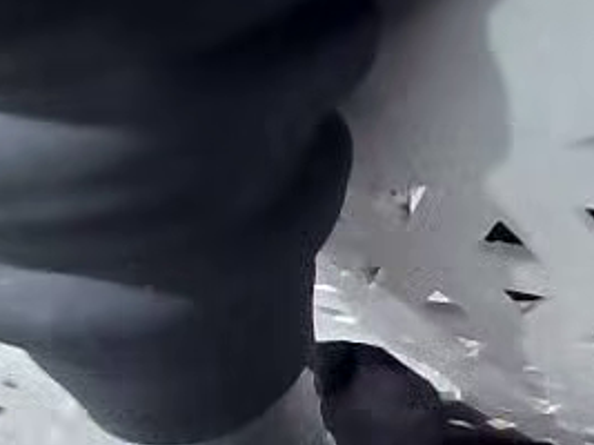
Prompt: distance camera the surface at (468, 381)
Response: 11.8 centimeters

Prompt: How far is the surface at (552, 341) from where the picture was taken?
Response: 9.5 centimeters

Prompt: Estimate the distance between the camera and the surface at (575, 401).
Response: 10.9 centimeters

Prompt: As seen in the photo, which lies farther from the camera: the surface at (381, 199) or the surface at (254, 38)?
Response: The surface at (381, 199)

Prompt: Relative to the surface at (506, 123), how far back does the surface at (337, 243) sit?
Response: 3.0 centimeters

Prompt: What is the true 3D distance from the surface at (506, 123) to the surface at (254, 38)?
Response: 2.9 centimeters

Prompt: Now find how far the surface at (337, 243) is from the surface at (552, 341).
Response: 3.5 centimeters

